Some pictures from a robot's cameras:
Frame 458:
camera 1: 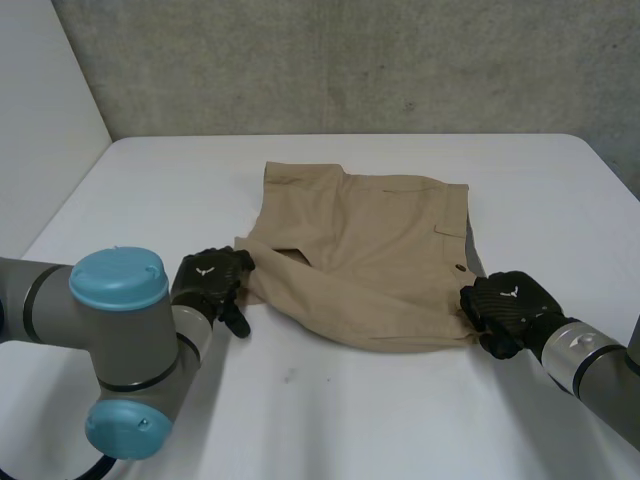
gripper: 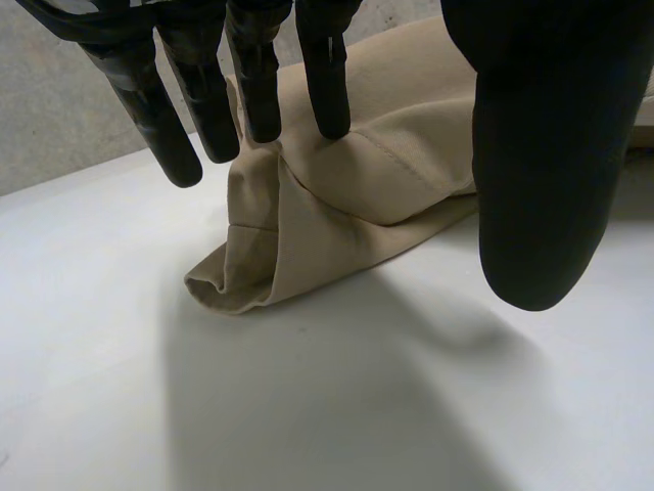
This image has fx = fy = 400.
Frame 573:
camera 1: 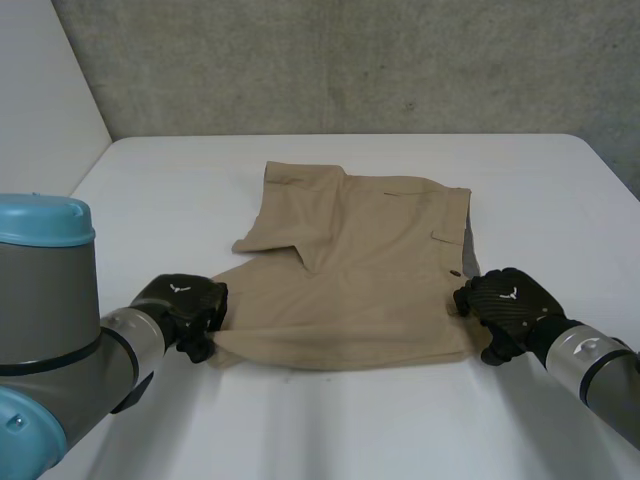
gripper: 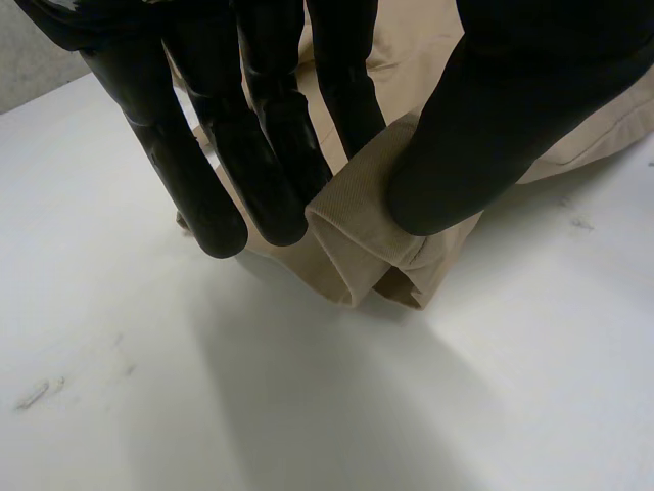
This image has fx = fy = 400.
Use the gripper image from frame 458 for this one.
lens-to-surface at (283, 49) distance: 0.637 m
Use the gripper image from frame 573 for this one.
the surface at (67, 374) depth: 0.207 m
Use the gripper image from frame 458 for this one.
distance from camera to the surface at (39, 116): 0.561 m
